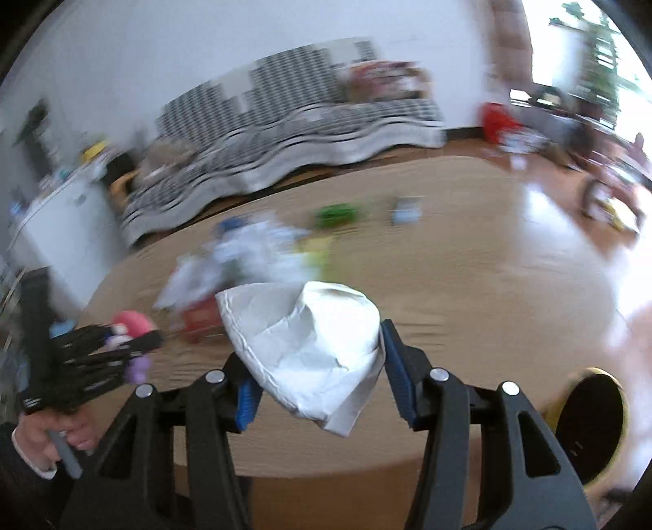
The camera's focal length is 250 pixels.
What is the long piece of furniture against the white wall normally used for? It is normally used for sitting or lounging.
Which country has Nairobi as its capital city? Kenya
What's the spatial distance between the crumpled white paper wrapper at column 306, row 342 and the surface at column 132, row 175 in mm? 1646
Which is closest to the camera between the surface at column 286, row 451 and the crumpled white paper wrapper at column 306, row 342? crumpled white paper wrapper at column 306, row 342
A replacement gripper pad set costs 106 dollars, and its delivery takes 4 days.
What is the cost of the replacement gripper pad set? The replacement gripper pad set costs 106 dollars.
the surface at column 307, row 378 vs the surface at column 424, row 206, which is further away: surface at column 424, row 206
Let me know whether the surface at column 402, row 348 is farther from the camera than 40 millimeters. Yes
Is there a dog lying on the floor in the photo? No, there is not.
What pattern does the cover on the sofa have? A black-and-white checked pattern with pale bands
